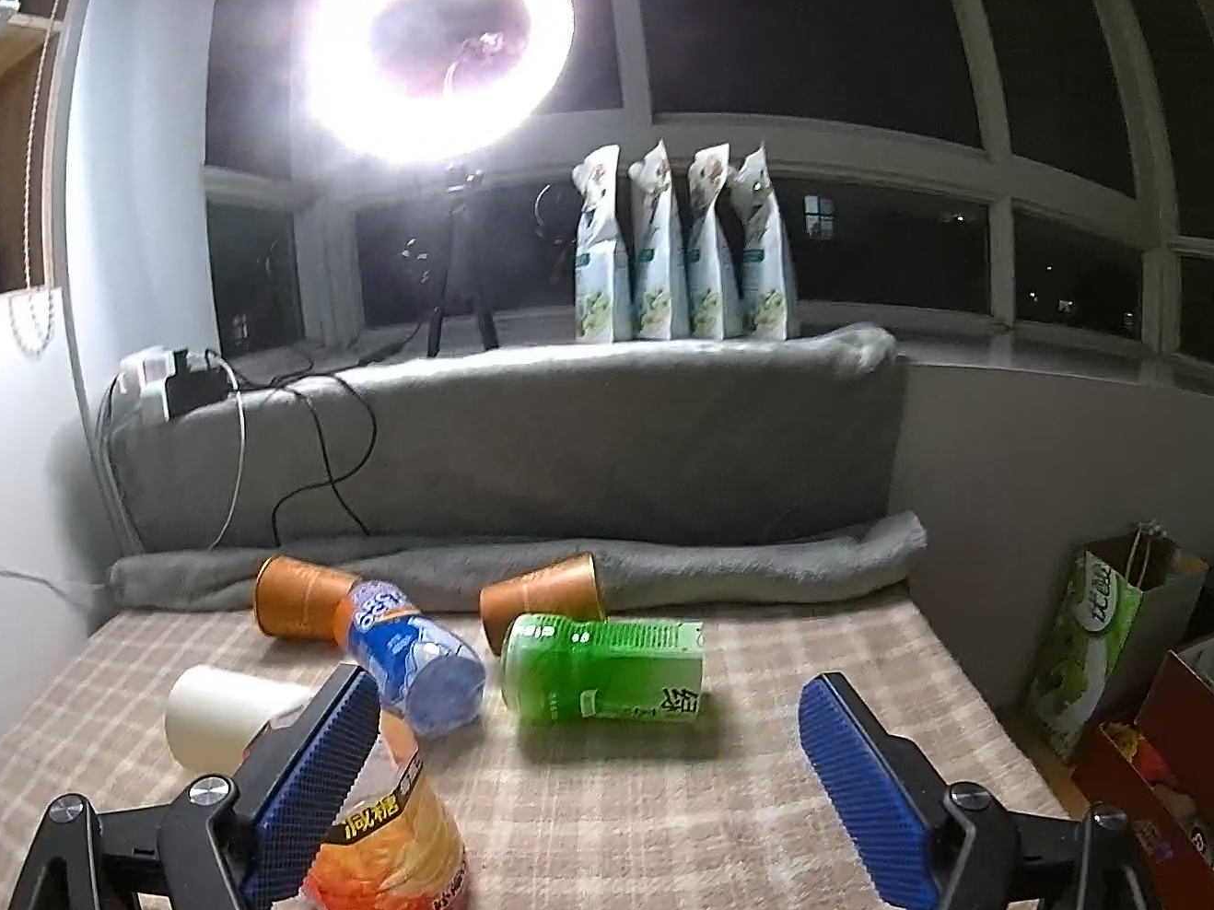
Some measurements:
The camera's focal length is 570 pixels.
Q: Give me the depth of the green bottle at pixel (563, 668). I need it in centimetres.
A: 31.9 cm
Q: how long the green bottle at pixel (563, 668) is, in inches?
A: 4.5 in
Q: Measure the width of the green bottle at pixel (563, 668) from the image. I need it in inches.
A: 2.3 in
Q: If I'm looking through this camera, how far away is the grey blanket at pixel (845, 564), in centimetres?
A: 41.9 cm
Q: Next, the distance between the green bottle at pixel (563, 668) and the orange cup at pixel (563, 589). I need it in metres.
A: 0.076 m
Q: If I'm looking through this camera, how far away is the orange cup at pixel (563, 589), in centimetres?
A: 38.4 cm
